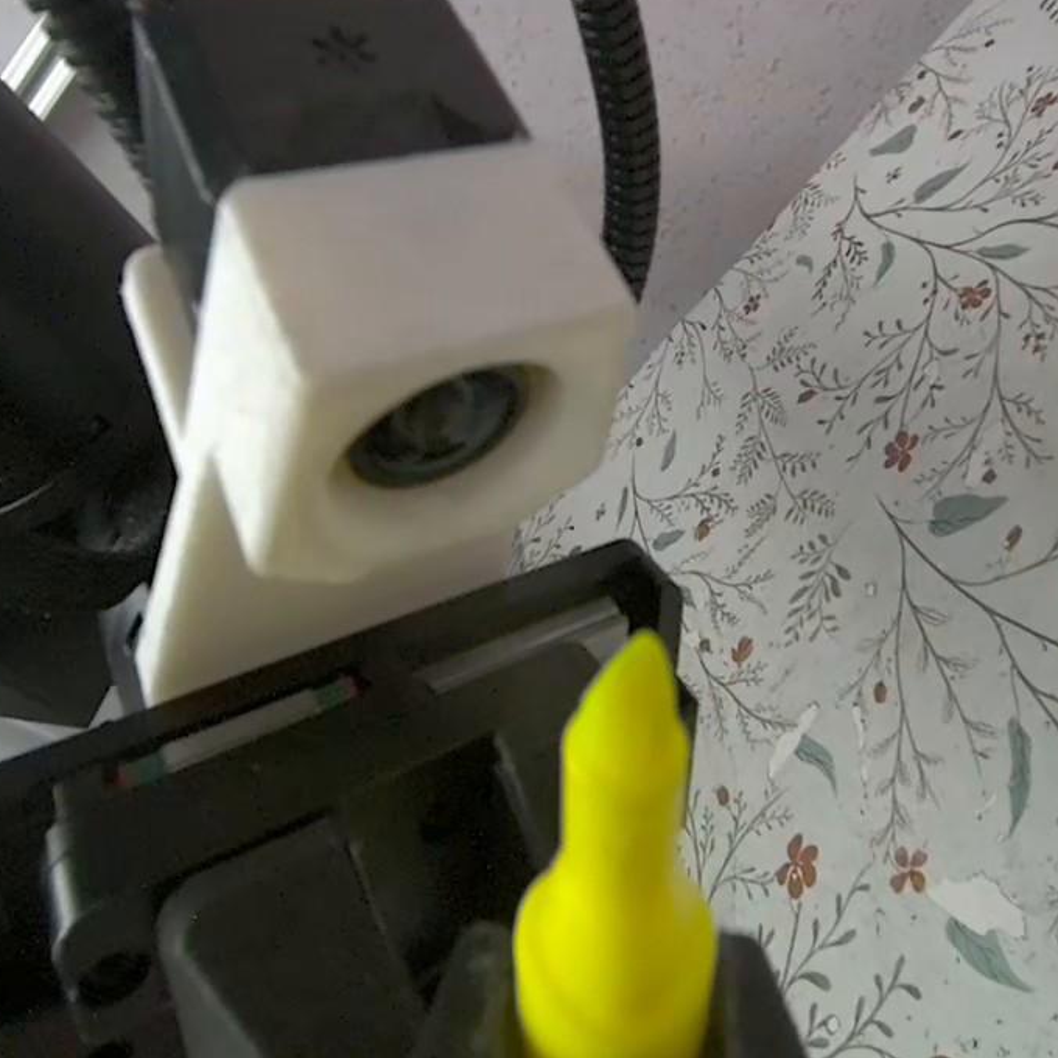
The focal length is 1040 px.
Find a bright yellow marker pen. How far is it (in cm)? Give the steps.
Pixel: (618, 934)
Edges: (517, 995), (710, 995)
Apparent size = 710 − 517 = 193 px
True size ≈ 1.3 cm
Depth = focal length × true size / apparent size = 1040 × 1.3 / 193 = 7.0 cm
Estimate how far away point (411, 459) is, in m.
0.091
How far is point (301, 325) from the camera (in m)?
0.079
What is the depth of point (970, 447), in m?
0.419
